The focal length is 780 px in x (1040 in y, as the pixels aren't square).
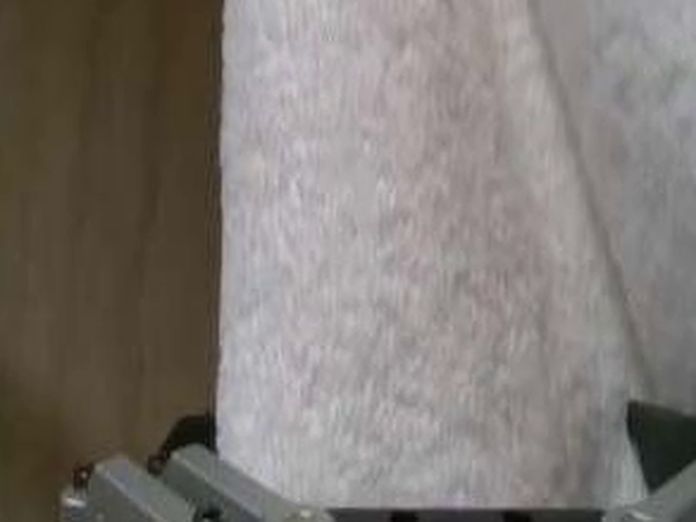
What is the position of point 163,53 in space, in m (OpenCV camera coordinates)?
(-0.238, -0.202, 0.994)

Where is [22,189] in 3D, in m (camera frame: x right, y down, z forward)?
(-0.351, -0.060, 0.855)

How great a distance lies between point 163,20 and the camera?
1.002 metres

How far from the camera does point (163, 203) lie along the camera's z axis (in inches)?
37.76

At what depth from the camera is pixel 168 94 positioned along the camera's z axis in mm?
989

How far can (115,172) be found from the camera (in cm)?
92.5

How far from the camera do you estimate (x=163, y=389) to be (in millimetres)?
922

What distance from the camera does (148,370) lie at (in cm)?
91.6

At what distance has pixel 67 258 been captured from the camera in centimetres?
87.6

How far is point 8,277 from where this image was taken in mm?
832

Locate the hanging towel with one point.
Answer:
(587, 15)
